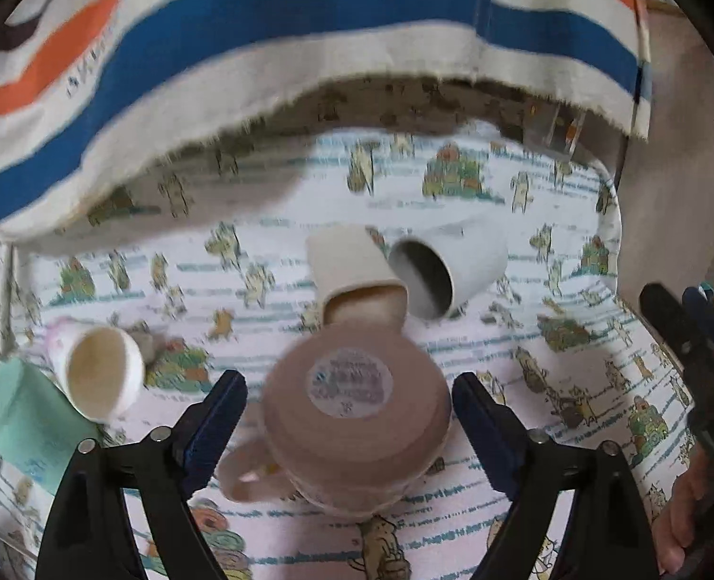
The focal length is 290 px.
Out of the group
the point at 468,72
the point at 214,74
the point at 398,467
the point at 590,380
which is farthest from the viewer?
the point at 590,380

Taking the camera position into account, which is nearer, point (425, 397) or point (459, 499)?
point (425, 397)

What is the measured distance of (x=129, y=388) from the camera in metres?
0.186

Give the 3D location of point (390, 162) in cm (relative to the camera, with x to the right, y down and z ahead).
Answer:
(3.4, -12.7, 27.1)

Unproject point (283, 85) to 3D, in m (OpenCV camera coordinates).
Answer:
(-0.048, -0.138, 0.156)

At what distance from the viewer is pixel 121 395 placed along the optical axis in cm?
18.0

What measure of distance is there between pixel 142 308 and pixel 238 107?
0.255m

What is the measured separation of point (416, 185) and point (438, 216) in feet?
0.147

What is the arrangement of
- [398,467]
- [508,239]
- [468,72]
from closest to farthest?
1. [398,467]
2. [468,72]
3. [508,239]

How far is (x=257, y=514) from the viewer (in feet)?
0.432

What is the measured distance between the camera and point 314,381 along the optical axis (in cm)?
11.4

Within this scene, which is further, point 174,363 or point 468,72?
point 174,363

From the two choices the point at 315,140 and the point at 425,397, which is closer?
the point at 425,397

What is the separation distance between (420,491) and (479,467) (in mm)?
45

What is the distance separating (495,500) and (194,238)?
359mm

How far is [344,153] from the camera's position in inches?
10.26

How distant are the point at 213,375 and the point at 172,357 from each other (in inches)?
2.06

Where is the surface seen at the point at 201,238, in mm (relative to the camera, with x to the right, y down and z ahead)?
(-167, -56, 280)

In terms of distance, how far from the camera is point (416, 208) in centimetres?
30.0

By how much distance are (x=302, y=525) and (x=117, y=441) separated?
0.161 m

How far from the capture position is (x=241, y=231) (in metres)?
0.287

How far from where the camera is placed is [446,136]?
27.4 cm

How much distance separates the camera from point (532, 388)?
0.207m
